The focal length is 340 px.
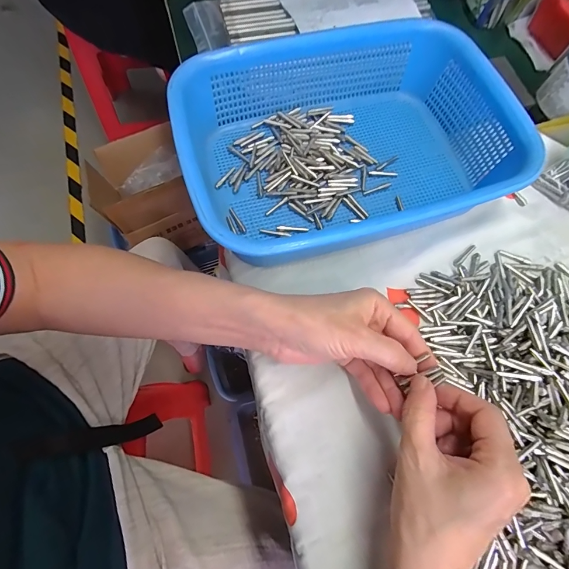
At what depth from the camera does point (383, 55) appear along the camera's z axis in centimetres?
34.8

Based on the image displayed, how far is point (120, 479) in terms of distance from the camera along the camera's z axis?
0.40 metres

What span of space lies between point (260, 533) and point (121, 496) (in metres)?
0.18

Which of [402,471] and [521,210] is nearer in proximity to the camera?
[402,471]

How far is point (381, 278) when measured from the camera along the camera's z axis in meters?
0.31

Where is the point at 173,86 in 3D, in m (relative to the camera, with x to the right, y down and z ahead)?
(-0.094, -0.168, 0.291)

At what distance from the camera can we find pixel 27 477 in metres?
0.28

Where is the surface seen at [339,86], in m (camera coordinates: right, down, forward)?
(0.059, -0.211, 0.367)

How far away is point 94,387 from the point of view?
1.514 feet

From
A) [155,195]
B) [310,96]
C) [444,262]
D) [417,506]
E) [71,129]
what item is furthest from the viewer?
[71,129]

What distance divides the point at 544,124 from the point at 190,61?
0.35 meters

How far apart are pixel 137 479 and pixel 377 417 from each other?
35.2 centimetres

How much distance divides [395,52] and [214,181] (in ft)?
0.73

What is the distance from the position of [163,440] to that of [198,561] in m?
0.43

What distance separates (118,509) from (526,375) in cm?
41.7

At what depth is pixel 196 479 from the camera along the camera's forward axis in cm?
48.0

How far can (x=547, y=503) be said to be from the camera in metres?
0.23

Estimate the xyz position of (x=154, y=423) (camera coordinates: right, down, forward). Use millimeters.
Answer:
(-195, 209, 519)

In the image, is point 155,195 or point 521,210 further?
point 155,195

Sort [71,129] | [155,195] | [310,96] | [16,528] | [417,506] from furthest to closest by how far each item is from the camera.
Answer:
[71,129]
[155,195]
[310,96]
[16,528]
[417,506]

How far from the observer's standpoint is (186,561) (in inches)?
15.50

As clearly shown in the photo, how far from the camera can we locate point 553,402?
0.26m

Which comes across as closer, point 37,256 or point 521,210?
point 37,256
